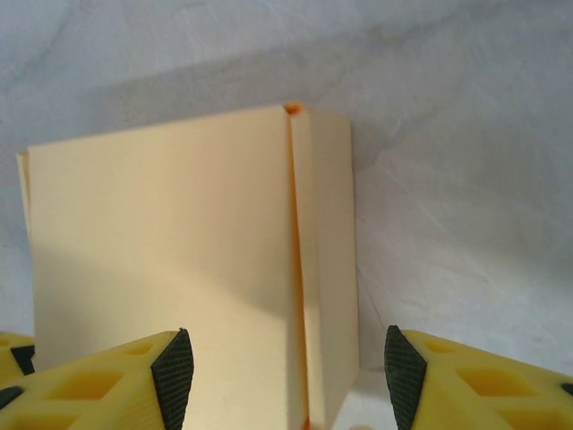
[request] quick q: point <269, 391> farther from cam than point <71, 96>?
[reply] No.
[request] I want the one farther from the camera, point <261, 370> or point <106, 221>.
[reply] Point <106, 221>.
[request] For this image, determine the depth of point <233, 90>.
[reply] 15.5 centimetres.
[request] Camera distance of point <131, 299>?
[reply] 13.6 centimetres.
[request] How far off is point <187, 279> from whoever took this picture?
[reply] 12.1 centimetres.
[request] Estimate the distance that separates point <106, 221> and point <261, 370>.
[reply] 8.3 centimetres.
